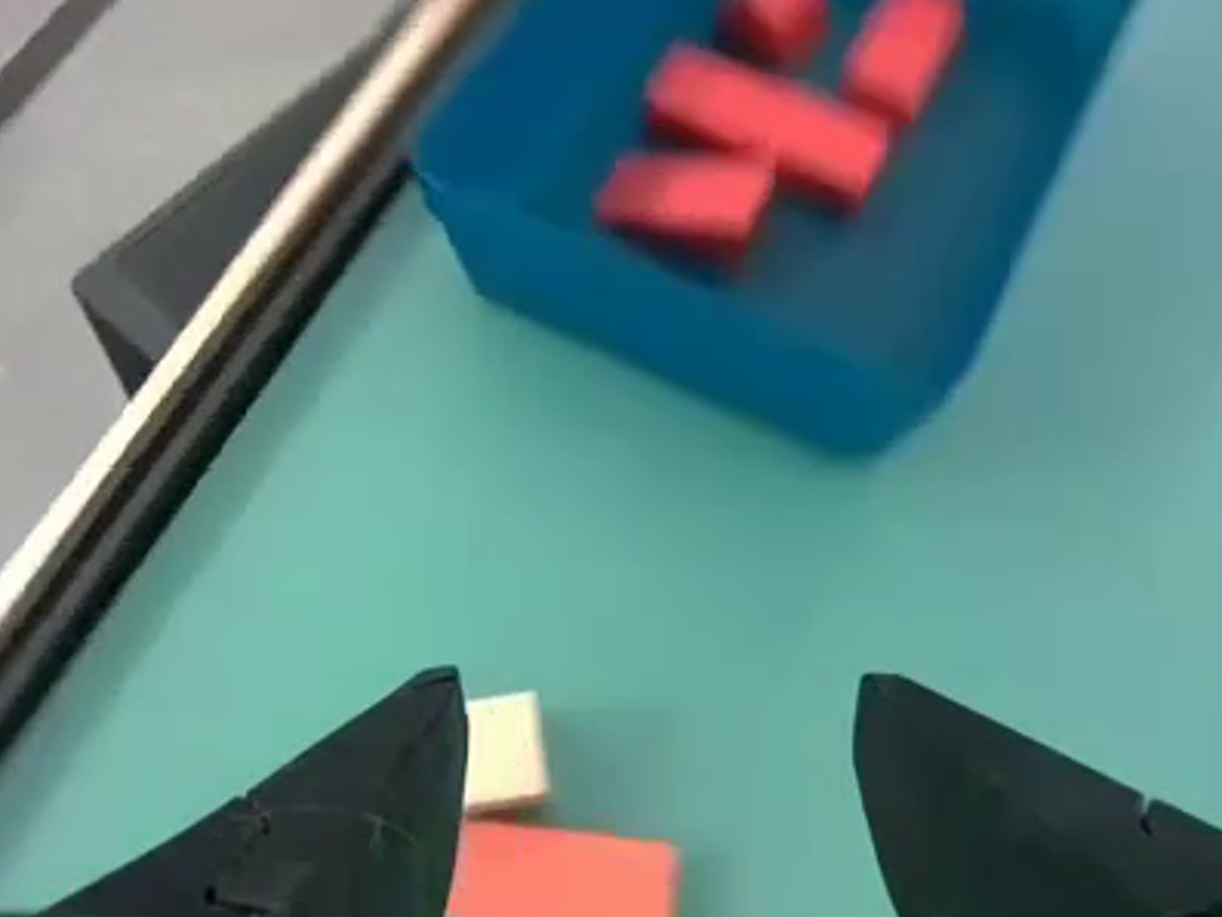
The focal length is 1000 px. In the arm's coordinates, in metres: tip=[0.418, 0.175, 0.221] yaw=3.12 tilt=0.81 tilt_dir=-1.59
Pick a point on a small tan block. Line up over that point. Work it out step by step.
Small tan block: at (500, 755)
Where the gripper would land: (612, 907)
Offset right in the picture ≈ -0.032 m
Offset up in the picture ≈ 0.039 m
Picture right, in the arm's axes = (cos(yaw), sin(yaw)) = (cos(3.12), sin(3.12)) = (-1.000, 0.022)
Picture up, in the arm's axes = (-sin(yaw), cos(yaw)) = (-0.022, -1.000)
Move = offset right × picture right + offset up × picture up = -0.032 × (-1.000, 0.022) + 0.039 × (-0.022, -1.000) = (0.031, -0.040) m
New position = tip + move = (0.418, 0.175) + (0.031, -0.040) = (0.449, 0.135) m
Length of the move = √(0.031² + (-0.040)²) = 0.051 m
Lined up to begin with (within 0.02 m)? 0.051 ≥ 0.02, so no
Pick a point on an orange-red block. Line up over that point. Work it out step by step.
Orange-red block: at (564, 893)
Where the gripper would land: (612, 907)
Offset right in the picture ≈ -0.013 m
Offset up in the picture ≈ 0.004 m
Picture right, in the arm's axes = (cos(yaw), sin(yaw)) = (cos(3.12), sin(3.12)) = (-1.000, 0.022)
Picture up, in the arm's axes = (-sin(yaw), cos(yaw)) = (-0.022, -1.000)
Move = offset right × picture right + offset up × picture up = -0.013 × (-1.000, 0.022) + 0.004 × (-0.022, -1.000) = (0.013, -0.004) m
New position = tip + move = (0.418, 0.175) + (0.013, -0.004) = (0.431, 0.171) m
Length of the move = √(0.013² + (-0.004)²) = 0.014 m
Lined up to begin with (within 0.02 m)? 0.014 < 0.02, so yes
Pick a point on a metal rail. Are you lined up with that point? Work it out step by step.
Metal rail: at (136, 503)
Where the gripper would land: (612, 907)
Offset right in the picture ≈ -0.158 m
Offset up in the picture ≈ 0.128 m
Picture right, in the arm's axes = (cos(yaw), sin(yaw)) = (cos(3.12), sin(3.12)) = (-1.000, 0.022)
Picture up, in the arm's axes = (-sin(yaw), cos(yaw)) = (-0.022, -1.000)
Move = offset right × picture right + offset up × picture up = -0.158 × (-1.000, 0.022) + 0.128 × (-0.022, -1.000) = (0.155, -0.131) m
New position = tip + move = (0.418, 0.175) + (0.155, -0.131) = (0.573, 0.044) m
Length of the move = √(0.155² + (-0.131)²) = 0.203 m
Lined up (within 0.02 m)? 0.203 ≥ 0.02, so no
